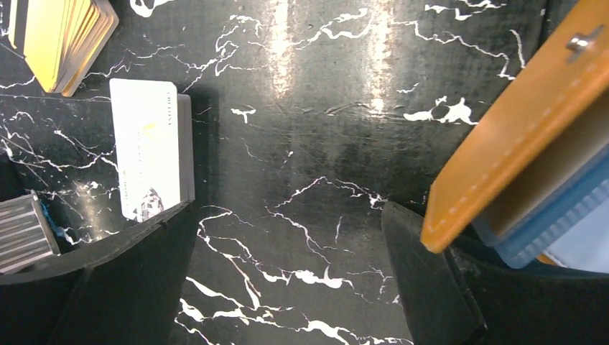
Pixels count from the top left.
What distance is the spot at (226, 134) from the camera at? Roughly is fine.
Approx. 7 inches.

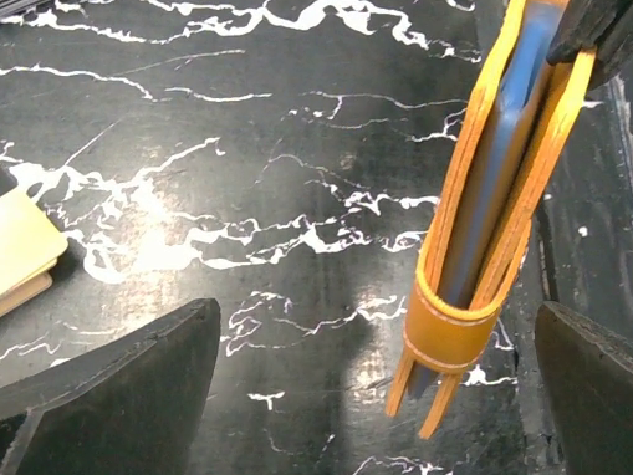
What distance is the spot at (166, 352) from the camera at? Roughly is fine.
Approx. 5 inches.

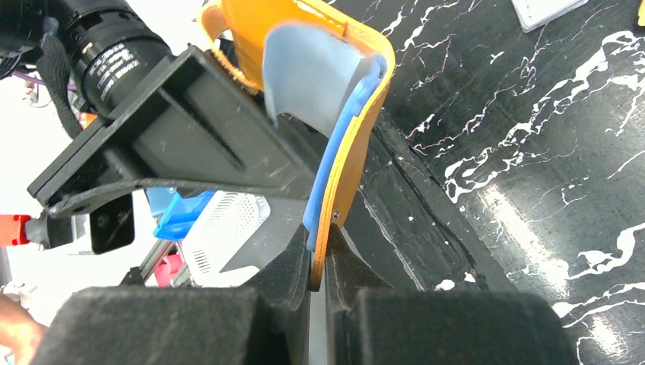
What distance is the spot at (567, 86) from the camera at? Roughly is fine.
Approx. 12 inches.

